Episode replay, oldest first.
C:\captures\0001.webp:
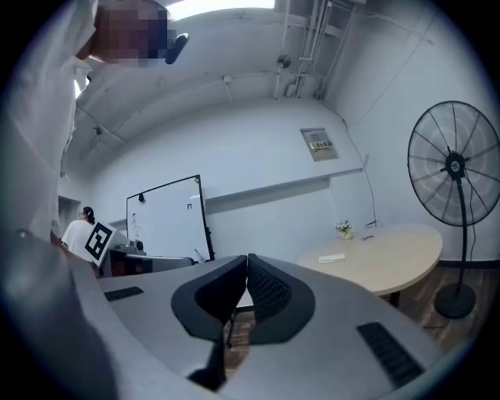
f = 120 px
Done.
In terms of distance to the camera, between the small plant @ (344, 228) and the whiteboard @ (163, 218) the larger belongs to the whiteboard.
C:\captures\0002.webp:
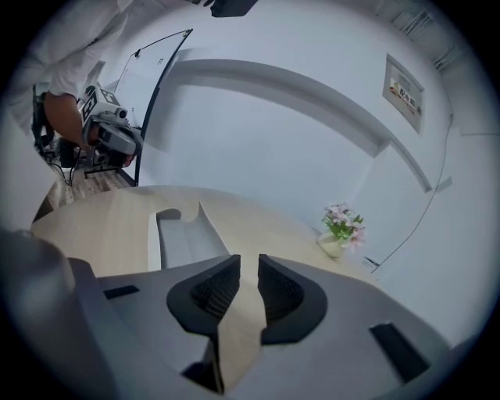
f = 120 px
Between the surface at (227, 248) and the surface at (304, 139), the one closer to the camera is the surface at (227, 248).
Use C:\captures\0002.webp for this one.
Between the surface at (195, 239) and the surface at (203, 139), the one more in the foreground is the surface at (195, 239).
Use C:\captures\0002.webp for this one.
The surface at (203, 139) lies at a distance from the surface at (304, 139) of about seventy-four centimetres.
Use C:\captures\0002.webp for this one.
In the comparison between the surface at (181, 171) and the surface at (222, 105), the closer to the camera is the surface at (222, 105).
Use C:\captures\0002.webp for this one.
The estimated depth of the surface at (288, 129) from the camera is sixty-nine centimetres.
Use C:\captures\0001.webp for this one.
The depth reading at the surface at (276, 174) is one hundred thirty-seven centimetres.
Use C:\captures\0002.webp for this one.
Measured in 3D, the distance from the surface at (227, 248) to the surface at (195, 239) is six centimetres.
